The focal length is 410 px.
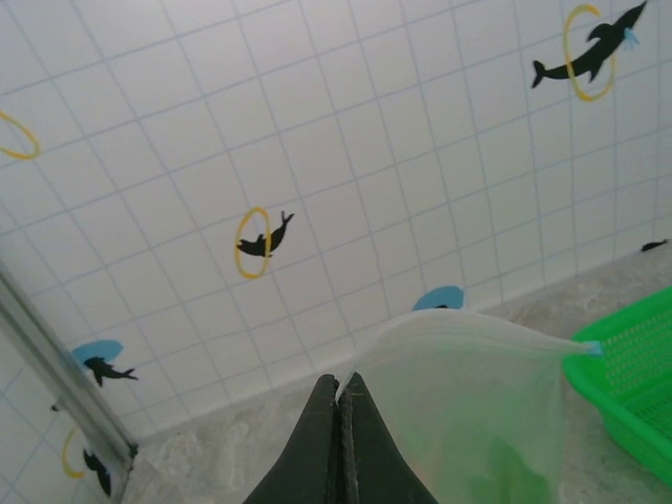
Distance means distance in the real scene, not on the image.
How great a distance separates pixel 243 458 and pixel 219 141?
1.403 feet

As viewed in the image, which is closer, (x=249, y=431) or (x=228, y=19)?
(x=228, y=19)

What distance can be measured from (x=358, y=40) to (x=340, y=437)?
535 millimetres

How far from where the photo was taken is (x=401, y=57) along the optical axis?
53.0 centimetres

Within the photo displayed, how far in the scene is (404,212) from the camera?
612mm

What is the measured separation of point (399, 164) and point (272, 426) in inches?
16.51

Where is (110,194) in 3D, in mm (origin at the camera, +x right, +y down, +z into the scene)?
(-292, -77, 533)

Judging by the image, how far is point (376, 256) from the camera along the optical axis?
632 mm

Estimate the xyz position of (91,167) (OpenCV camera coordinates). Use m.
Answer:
(-0.308, -0.110, 0.517)

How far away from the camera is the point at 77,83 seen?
48.0 centimetres

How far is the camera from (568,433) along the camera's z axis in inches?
17.63

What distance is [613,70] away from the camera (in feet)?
1.91

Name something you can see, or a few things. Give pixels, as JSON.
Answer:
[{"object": "bag", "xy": [462, 411]}]

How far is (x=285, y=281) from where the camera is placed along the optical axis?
2.042ft

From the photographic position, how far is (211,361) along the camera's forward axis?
2.143 feet

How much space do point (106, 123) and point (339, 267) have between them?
363 millimetres

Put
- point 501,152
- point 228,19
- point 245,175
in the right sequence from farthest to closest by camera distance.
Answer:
point 501,152 → point 245,175 → point 228,19

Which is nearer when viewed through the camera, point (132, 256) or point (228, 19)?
point (228, 19)
